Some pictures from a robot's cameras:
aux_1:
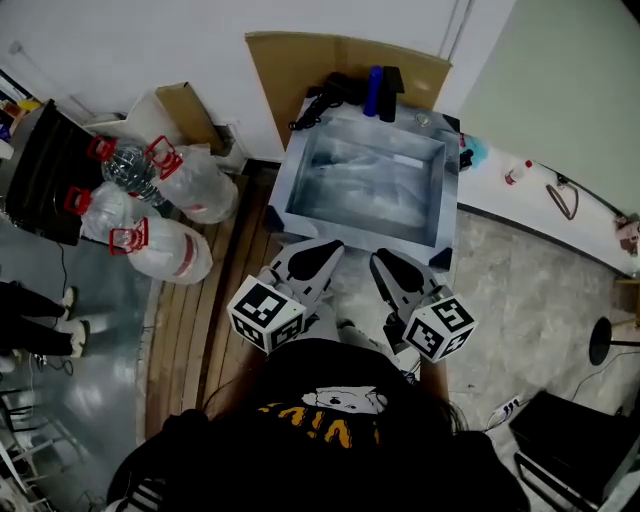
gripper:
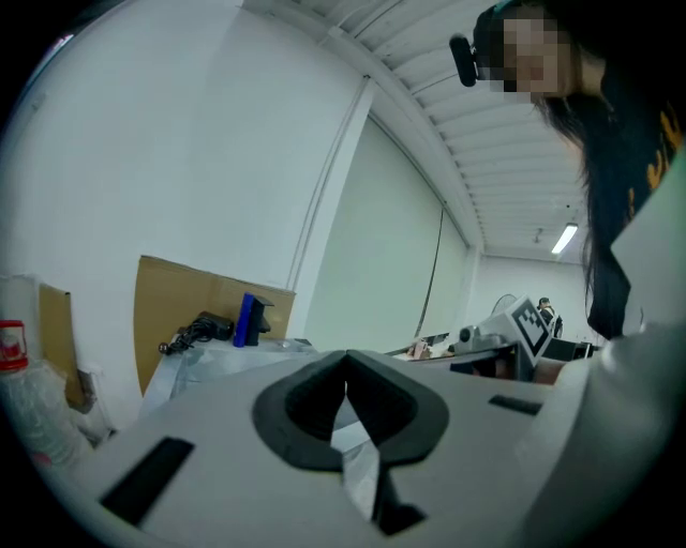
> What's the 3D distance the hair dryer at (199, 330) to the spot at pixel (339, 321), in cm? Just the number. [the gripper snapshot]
81.7
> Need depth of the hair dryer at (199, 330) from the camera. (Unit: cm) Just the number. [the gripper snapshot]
36.3
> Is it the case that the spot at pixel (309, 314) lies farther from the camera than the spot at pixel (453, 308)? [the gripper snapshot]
No.
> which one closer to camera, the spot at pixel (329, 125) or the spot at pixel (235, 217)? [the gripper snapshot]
spot at pixel (235, 217)
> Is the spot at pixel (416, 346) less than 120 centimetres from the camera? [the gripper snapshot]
No.
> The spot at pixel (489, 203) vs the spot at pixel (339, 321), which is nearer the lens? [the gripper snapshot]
spot at pixel (339, 321)
